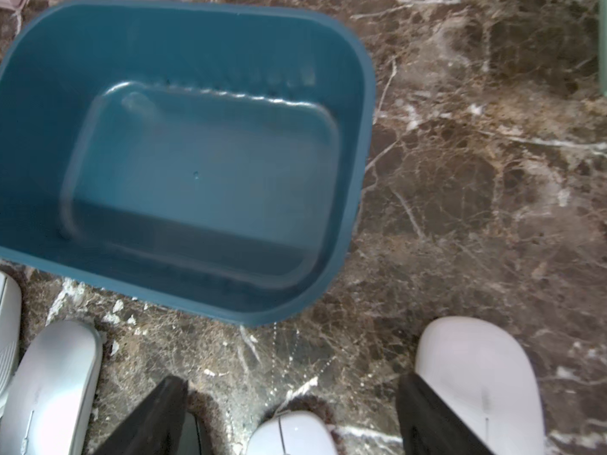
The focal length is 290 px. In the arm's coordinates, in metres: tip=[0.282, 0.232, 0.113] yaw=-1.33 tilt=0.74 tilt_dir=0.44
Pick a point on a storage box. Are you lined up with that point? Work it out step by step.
Storage box: pixel (13, 127)
Spot straight below the gripper: (314, 351)
Offset right in the image ≈ -0.200 m
Offset up in the image ≈ 0.136 m
Image right, in the arm's axes = (cos(yaw), sin(yaw)) = (cos(-1.33), sin(-1.33)) = (0.238, -0.971)
Image up, in the arm's axes = (-sin(yaw), cos(yaw)) = (0.971, 0.238)
Move = offset right × image right + offset up × image up = -0.200 × (0.238, -0.971) + 0.136 × (0.971, 0.238) = (0.084, 0.227) m
Goal = tip + move = (0.282, 0.232) + (0.084, 0.227) = (0.366, 0.459) m
Distance to move = √(0.084² + 0.227²) = 0.242 m
Lined up (within 0.02 m)? 0.242 ≥ 0.02, so no
